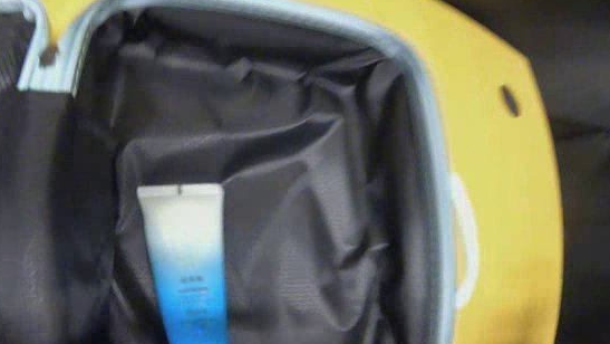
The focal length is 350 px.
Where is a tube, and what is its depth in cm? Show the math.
Pixel: (183, 207)
Endpoints: (155, 288), (224, 285)
Size in pixels = sqrt((224 - 155)^2 + (288 - 285)^2) = 69 px
True size ≈ 3.9 cm
Distance = focal length * true size / size in pixels = 350 * 3.9 / 69 = 19.8 cm
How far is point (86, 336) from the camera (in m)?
0.146
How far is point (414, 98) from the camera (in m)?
0.209
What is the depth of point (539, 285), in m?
0.397
